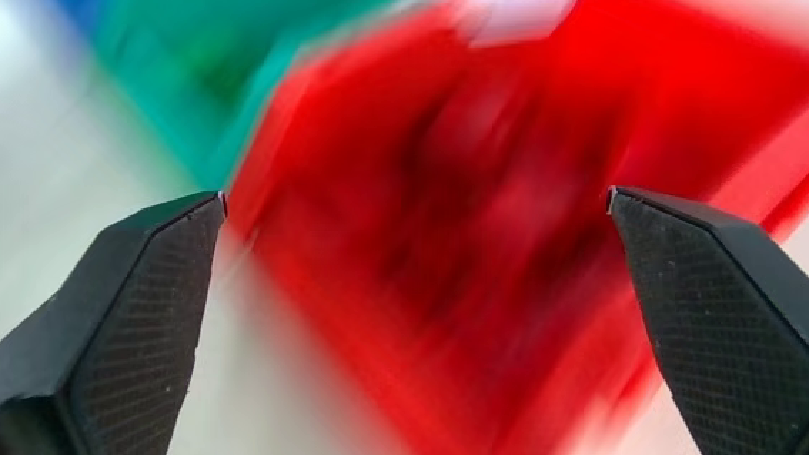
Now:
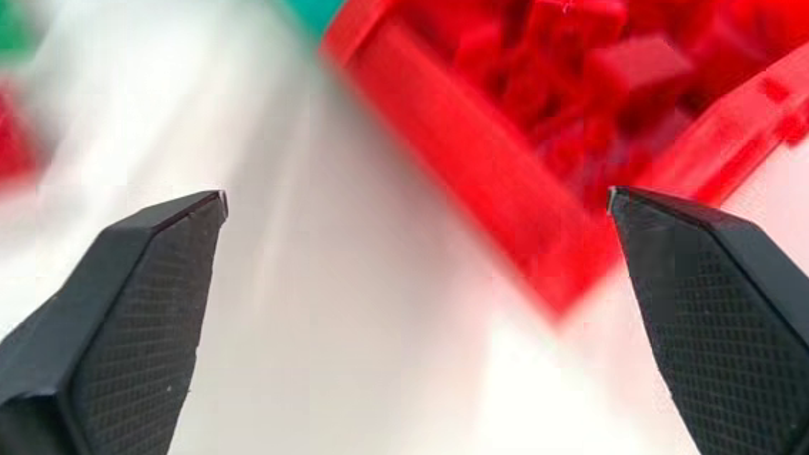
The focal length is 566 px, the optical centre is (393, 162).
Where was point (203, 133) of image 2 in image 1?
hidden
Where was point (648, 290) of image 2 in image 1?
on the gripper
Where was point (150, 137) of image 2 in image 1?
hidden
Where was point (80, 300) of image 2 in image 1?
on the gripper
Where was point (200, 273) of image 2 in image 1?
on the gripper
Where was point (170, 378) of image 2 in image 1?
on the gripper
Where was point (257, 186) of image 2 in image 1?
hidden
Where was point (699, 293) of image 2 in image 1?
on the gripper
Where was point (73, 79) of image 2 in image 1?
out of view
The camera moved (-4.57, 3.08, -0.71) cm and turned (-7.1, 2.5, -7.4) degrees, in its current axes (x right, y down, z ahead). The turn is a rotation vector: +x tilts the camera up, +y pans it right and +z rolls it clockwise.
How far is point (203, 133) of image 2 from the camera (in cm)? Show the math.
Same point in image 1: hidden, so can't triangulate
Depth by eye ≈ 21.4 cm
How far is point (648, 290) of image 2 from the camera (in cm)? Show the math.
Same point in image 1: it moves with the camera, so can't triangulate
Depth by eye ≈ 9.1 cm
